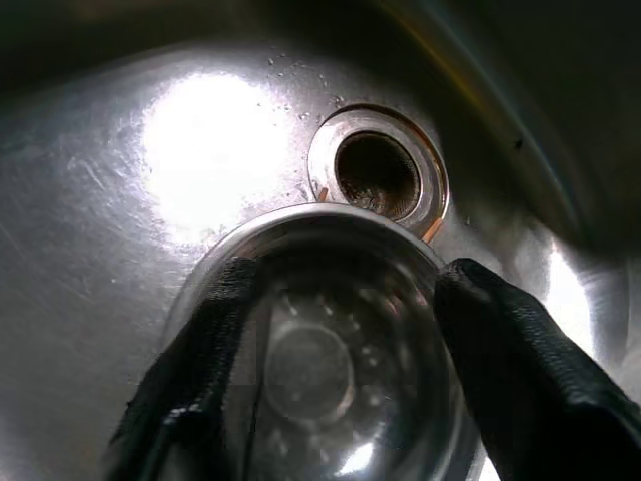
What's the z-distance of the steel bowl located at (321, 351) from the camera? 15.7 cm
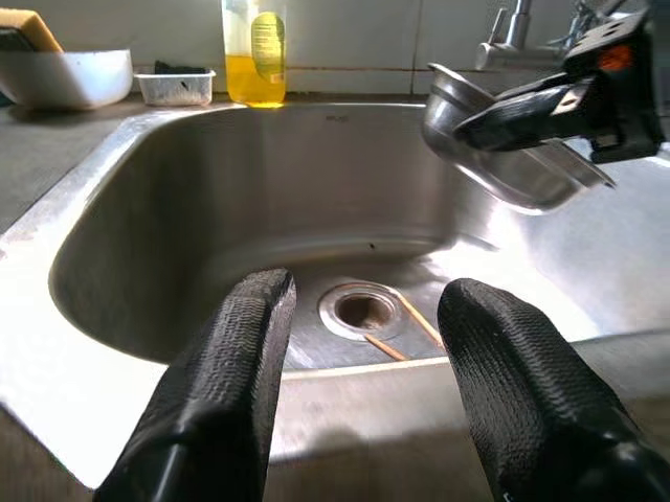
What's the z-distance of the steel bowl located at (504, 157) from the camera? 26.8 cm
